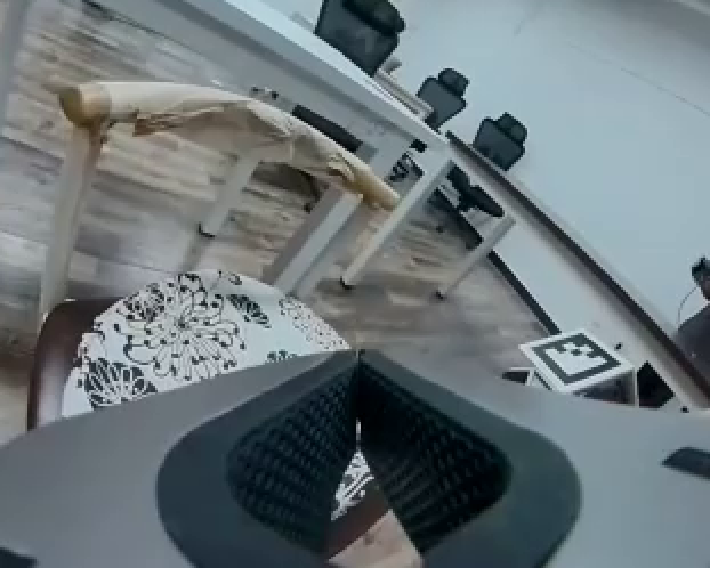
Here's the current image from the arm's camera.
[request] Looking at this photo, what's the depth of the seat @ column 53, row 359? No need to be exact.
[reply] 30 cm
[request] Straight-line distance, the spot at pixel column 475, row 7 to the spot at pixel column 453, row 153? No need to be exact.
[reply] 383 cm
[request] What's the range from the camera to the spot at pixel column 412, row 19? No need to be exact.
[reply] 397 cm
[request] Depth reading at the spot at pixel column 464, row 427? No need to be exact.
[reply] 9 cm
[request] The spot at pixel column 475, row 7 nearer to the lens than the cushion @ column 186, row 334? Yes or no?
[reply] no
